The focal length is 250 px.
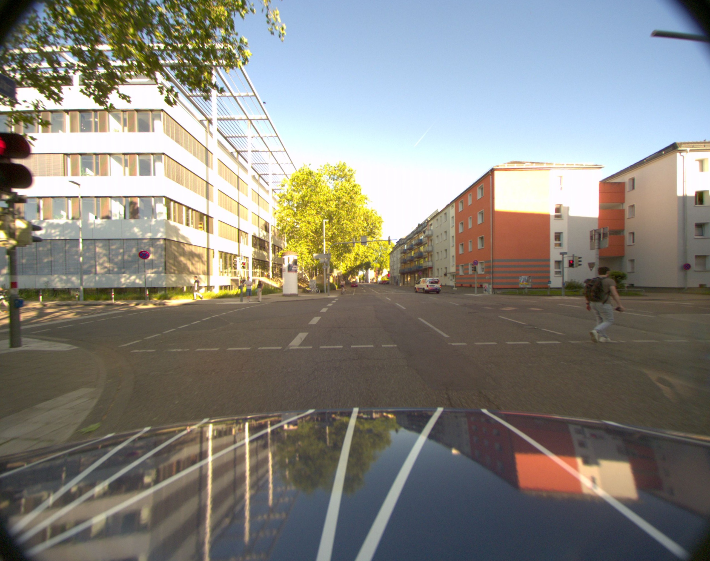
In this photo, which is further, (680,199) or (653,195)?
(653,195)

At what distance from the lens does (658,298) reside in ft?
62.8

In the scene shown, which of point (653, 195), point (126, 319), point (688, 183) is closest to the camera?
point (126, 319)

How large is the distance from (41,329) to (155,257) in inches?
601

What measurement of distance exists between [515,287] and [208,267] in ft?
107

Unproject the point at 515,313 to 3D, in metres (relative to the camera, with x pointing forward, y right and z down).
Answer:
(11.32, 7.24, 1.36)

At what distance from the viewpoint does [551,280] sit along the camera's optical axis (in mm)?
24355

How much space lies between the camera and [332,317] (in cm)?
1053

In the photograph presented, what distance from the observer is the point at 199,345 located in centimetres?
641

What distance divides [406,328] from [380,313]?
3.43 metres

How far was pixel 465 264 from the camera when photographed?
31178mm

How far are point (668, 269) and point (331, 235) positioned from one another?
33387mm

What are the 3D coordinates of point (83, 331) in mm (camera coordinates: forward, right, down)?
(8302, -9071, 1587)

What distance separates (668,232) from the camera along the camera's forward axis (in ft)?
72.4

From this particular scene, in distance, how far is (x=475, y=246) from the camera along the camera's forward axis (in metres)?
28.5

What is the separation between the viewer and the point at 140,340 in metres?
6.99

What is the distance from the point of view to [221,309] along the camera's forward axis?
13476 mm

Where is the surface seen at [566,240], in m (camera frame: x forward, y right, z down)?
(24.27, 20.43, -4.12)

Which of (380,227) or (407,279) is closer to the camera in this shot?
(380,227)

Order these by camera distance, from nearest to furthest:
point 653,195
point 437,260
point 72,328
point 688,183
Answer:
point 72,328 < point 688,183 < point 653,195 < point 437,260

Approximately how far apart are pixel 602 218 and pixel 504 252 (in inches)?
465

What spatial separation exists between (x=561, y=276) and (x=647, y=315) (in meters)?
15.4

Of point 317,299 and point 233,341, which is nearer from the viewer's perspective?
point 233,341
